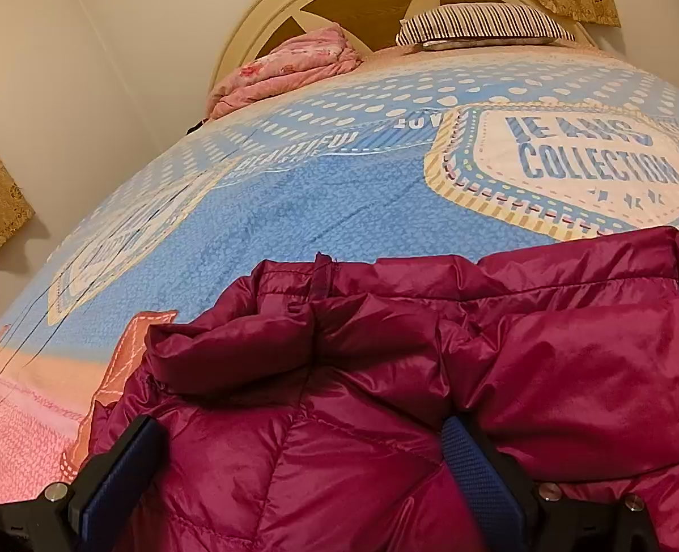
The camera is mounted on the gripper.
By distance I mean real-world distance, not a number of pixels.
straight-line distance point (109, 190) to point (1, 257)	73.3 centimetres.
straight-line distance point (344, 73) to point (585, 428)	117.7 centimetres.
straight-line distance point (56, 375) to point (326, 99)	67.4 centimetres.
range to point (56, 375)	22.3 centimetres.
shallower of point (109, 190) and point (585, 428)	Point (585, 428).
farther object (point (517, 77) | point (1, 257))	Point (1, 257).
